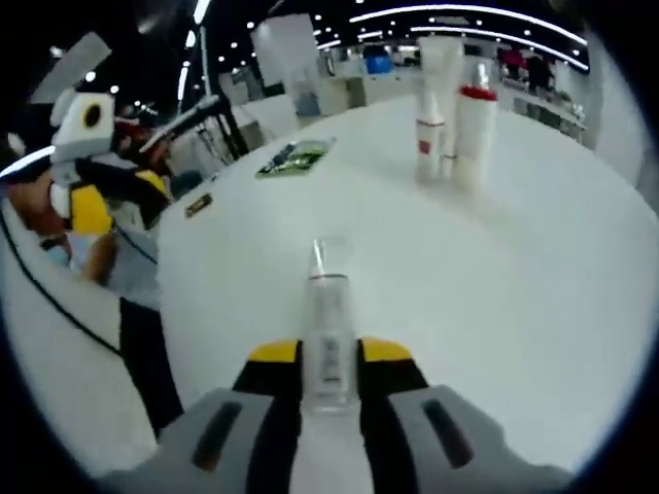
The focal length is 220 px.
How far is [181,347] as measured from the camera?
16.0 centimetres

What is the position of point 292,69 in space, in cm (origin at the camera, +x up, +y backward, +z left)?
(338.3, -310.0, 73.5)

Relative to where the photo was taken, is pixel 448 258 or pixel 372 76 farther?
pixel 372 76

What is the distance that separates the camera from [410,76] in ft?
5.840

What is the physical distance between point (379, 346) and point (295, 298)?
0.099 m

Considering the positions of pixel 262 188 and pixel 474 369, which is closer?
pixel 474 369

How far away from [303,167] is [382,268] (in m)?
0.242

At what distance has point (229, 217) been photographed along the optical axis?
295 millimetres

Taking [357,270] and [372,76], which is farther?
[372,76]

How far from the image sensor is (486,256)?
0.516ft

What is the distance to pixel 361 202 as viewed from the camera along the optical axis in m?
0.246

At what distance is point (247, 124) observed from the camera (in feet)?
5.217

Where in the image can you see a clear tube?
(327, 329)

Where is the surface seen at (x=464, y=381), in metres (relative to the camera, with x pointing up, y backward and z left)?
(-0.089, -0.099, -0.087)

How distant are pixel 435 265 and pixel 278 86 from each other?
4.757m

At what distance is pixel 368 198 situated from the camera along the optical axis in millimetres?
249

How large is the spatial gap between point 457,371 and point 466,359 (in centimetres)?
1.0

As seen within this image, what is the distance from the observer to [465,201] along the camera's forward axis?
0.692 feet
